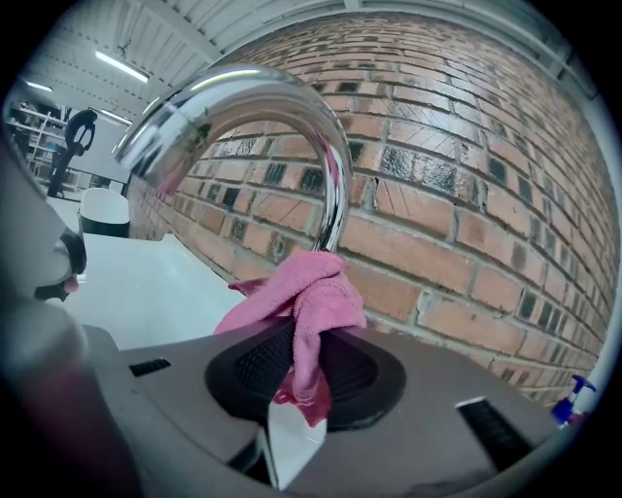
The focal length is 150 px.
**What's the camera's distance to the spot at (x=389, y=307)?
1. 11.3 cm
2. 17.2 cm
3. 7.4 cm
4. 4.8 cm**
2

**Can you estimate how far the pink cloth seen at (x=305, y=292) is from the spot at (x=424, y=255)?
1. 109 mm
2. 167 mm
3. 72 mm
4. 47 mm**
2

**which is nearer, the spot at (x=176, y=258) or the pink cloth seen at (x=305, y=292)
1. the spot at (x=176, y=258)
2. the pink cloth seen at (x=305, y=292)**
2

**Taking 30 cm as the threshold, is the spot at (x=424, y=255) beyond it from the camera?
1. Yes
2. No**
2

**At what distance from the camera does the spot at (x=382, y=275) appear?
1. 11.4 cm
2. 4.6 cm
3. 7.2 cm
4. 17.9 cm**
4

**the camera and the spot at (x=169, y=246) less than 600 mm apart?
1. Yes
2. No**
1

